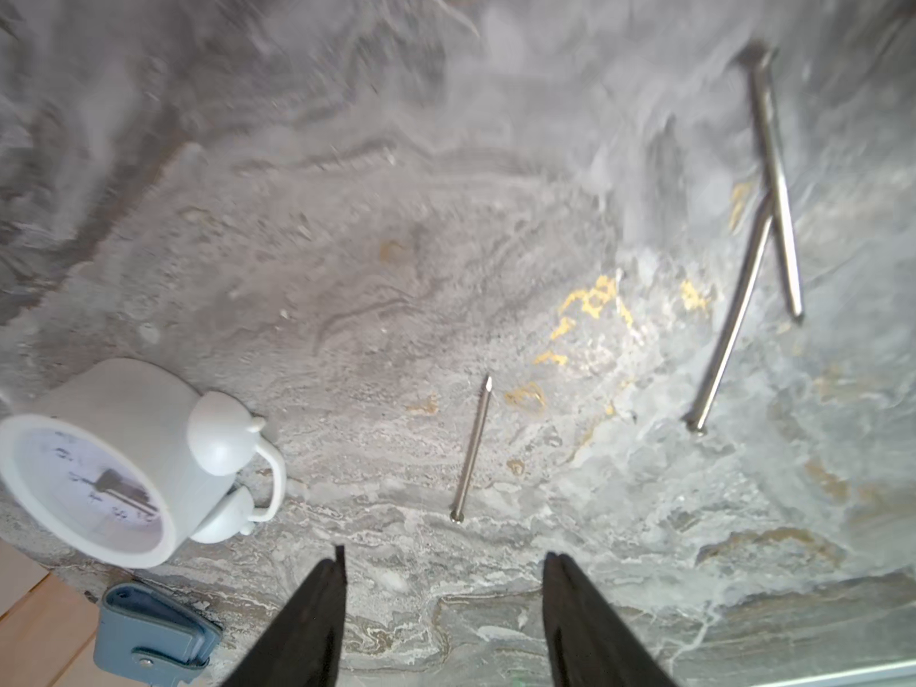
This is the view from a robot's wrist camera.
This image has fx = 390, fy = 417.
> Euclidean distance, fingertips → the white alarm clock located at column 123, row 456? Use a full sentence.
Measured at the fingertips, my distance to the white alarm clock located at column 123, row 456 is 13.4 cm.
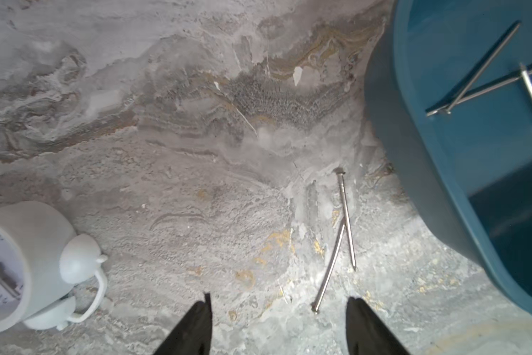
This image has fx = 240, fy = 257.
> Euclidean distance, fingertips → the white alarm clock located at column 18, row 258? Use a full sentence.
Measured at the fingertips, my distance to the white alarm clock located at column 18, row 258 is 21.6 cm.
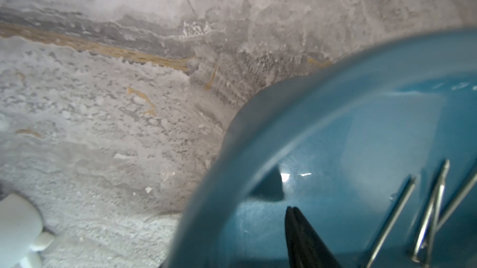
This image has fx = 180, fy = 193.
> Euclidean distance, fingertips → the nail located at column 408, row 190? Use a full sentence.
Measured at the fingertips, my distance to the nail located at column 408, row 190 is 9.8 cm.
